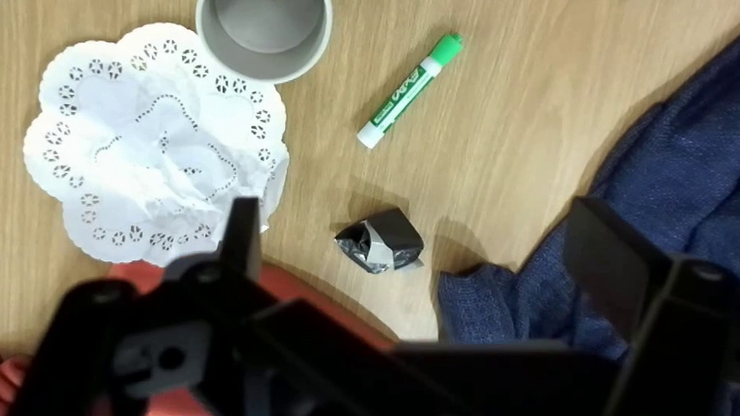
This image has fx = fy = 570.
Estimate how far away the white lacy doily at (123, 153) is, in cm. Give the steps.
Actual span ≈ 23.5 cm
Edge pixels: (32, 178), (284, 110)
Span in pixels = √((284 - 32)² + (178 - 110)²) = 261 px
Depth = focal length × actual span / span in pixels = 570 × 23.5 / 261 = 51.3 cm
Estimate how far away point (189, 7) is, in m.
0.46
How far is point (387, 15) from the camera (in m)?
0.46
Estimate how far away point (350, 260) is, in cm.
55.2
